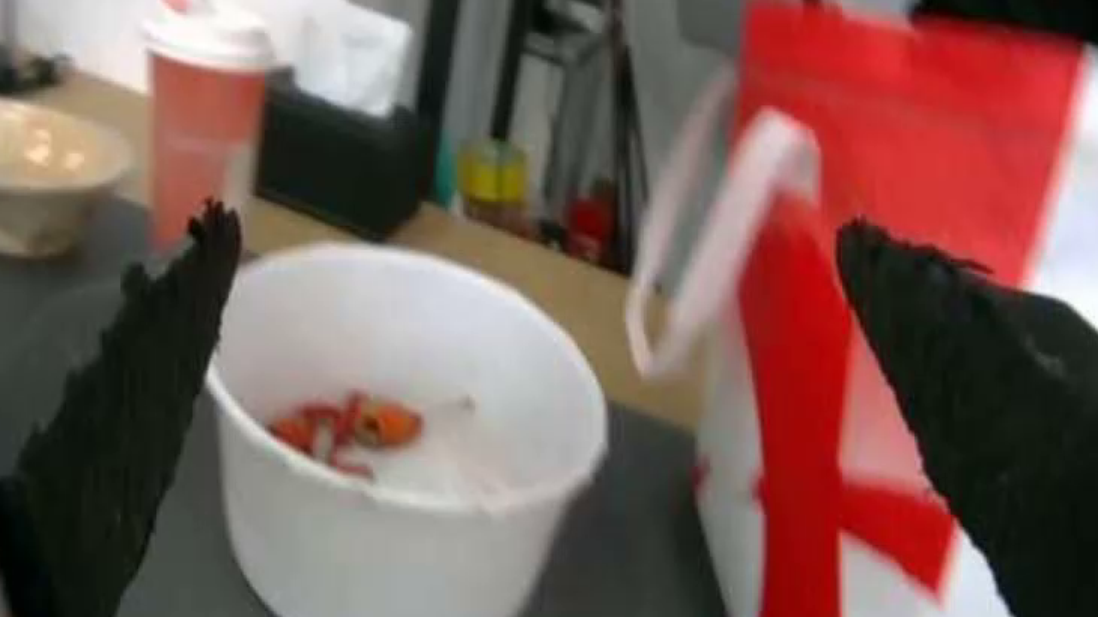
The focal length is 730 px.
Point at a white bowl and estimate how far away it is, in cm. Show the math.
Pixel: (408, 566)
Opposite edges: (218, 408), (566, 506)
Apparent size = √((566 − 218)² + (506 − 408)²) = 362 px
Real size ≈ 17.4 cm
Distance from the camera = focal length × real size ÷ apparent size = 730 × 17.4 ÷ 362 = 35.1 cm
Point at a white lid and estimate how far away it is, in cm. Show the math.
Pixel: (218, 39)
Opposite edges: (144, 35), (269, 41)
Apparent size = √((269 − 144)² + (41 − 35)²) = 125 px
Real size ≈ 8.1 cm
Distance from the camera = focal length × real size ÷ apparent size = 730 × 8.1 ÷ 125 = 47.3 cm
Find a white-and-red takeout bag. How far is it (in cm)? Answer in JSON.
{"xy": [1016, 152], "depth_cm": 26.5}
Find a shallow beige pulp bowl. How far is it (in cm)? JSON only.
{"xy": [38, 152], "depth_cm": 65.6}
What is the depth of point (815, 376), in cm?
32.2
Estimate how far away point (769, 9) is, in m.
0.343
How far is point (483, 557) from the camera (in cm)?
35.1
